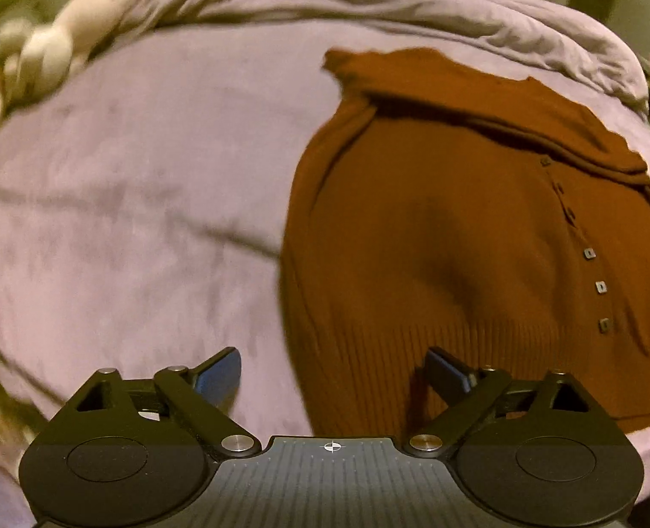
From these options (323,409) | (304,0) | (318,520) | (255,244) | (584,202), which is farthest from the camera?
(304,0)

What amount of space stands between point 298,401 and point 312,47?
0.463 m

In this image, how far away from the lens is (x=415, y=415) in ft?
0.456

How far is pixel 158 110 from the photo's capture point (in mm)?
282

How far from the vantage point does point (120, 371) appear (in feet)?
0.487

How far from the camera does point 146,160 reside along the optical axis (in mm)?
229

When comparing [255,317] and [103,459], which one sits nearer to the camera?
[103,459]

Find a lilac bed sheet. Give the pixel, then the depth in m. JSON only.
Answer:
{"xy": [138, 204], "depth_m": 0.206}

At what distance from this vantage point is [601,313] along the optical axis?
0.520ft

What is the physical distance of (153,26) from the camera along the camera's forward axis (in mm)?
481

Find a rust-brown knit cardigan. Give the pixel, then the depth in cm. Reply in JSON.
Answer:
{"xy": [437, 229], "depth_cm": 19.2}

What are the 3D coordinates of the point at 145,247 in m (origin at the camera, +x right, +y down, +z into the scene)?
(-0.121, -0.012, 0.191)

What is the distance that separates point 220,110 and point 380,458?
314 millimetres

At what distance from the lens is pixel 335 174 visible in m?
0.214

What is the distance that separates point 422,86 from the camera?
0.897 ft

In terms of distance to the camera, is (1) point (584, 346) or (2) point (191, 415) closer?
(2) point (191, 415)

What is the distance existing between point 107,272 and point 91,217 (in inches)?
2.47

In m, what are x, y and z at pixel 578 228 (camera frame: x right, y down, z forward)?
(0.201, -0.030, 0.194)

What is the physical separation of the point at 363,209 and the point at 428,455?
163 mm
